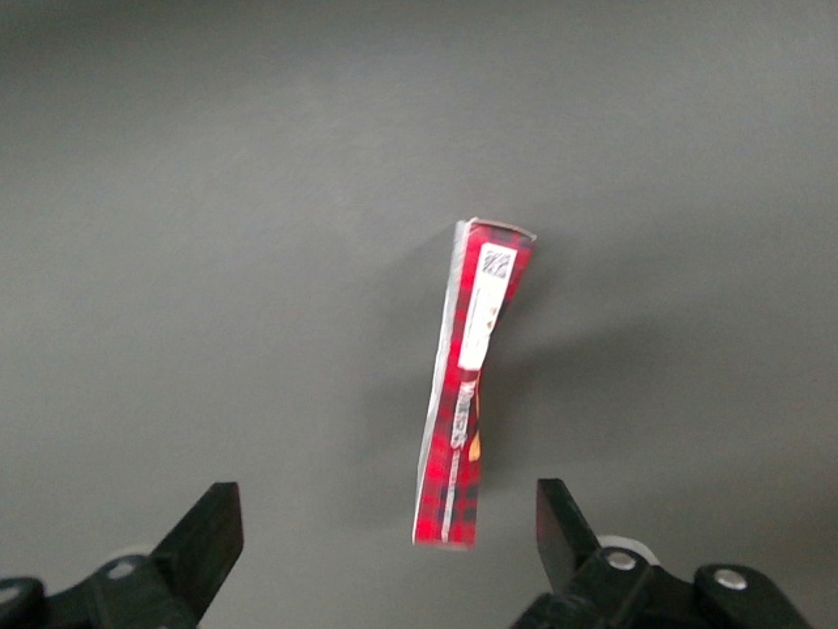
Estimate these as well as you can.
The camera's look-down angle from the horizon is 79°.
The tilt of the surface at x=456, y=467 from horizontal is 7°.
